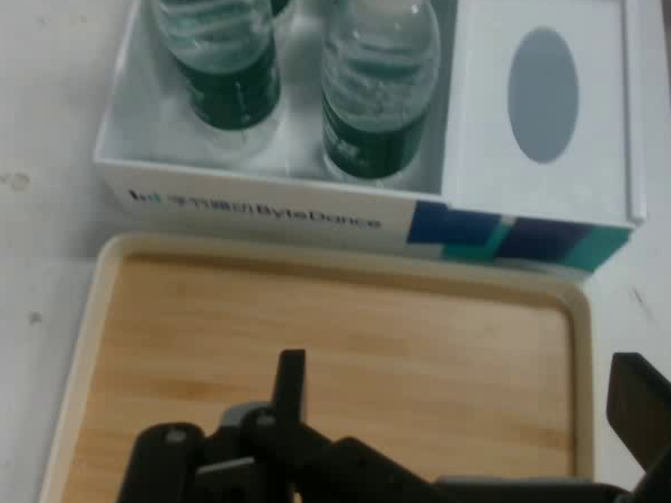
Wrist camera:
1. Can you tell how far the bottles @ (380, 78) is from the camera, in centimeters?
32.6
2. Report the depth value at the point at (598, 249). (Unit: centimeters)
39.8
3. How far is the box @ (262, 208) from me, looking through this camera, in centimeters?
40.4
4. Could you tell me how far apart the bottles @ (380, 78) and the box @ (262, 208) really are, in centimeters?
11.7
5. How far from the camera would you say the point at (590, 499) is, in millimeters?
105
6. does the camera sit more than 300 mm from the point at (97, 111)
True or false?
true
